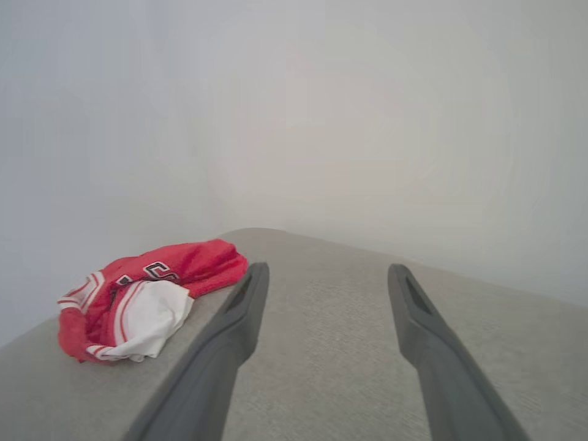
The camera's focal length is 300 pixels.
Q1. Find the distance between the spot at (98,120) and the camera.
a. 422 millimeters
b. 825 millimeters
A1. b.

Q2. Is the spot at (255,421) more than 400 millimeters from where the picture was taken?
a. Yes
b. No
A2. b.

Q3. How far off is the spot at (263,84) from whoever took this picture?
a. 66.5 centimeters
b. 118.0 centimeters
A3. a.

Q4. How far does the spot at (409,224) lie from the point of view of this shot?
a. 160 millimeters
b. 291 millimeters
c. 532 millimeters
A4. c.

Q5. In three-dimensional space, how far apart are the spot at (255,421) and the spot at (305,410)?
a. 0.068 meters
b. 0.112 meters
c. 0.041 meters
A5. c.

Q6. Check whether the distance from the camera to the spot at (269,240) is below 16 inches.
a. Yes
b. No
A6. b.

